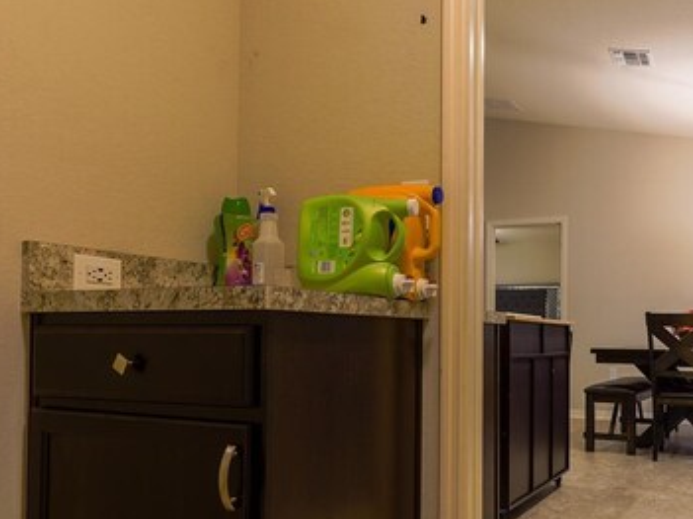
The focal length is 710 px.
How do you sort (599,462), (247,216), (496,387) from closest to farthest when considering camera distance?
(247,216) < (496,387) < (599,462)

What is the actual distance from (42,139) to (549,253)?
307 inches

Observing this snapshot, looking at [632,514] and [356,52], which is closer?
[356,52]

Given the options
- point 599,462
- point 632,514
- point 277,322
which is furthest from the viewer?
point 599,462

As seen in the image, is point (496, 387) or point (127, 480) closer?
point (127, 480)

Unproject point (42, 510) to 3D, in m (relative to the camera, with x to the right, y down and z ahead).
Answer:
(-0.52, 0.44, 1.31)

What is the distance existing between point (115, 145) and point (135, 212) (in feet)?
0.47

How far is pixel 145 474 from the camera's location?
1136 millimetres

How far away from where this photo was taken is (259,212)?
5.23 ft

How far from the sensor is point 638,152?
6543 millimetres

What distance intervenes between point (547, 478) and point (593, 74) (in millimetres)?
3181

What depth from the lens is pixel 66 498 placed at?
1.27m

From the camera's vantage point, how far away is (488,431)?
2377 mm

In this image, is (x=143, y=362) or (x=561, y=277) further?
(x=561, y=277)

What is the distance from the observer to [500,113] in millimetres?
6702

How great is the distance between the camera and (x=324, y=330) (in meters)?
1.15

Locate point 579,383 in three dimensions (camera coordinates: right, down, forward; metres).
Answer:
(2.26, 1.21, 6.59)

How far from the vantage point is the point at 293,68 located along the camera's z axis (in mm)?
1744

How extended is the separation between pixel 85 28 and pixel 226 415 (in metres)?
0.90

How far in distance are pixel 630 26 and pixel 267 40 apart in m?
3.04

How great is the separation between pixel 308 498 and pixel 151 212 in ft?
2.61

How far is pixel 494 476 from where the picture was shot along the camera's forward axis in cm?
238

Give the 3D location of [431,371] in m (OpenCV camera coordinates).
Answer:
(0.18, 0.24, 1.48)
